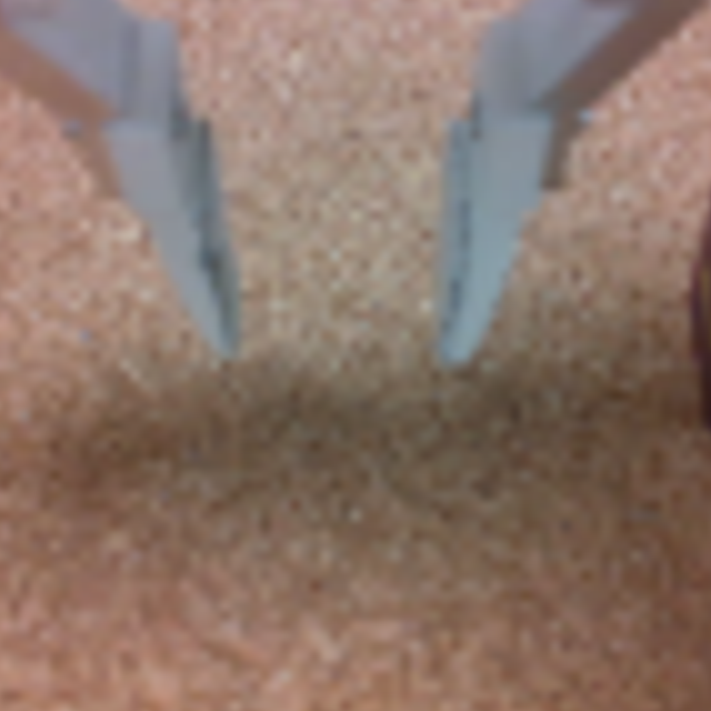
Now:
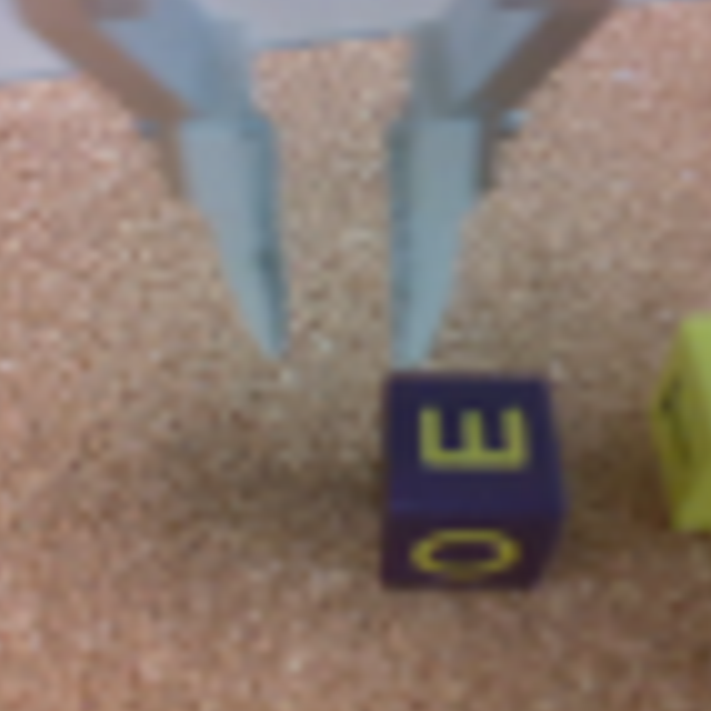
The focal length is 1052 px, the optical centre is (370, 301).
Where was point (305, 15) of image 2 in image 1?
out of view
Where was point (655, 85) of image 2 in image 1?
out of view
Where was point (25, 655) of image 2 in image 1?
out of view
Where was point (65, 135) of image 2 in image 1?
out of view
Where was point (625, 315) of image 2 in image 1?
out of view
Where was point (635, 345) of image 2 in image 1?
out of view
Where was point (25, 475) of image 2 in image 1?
out of view
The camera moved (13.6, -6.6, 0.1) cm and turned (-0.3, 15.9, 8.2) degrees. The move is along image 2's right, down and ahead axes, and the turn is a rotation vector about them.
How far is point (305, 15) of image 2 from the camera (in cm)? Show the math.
Same point in image 1: out of view, so can't triangulate
Estimated depth ~ 35.9 cm
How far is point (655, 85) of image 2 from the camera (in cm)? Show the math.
Same point in image 1: out of view, so can't triangulate
Estimated depth ~ 34.7 cm
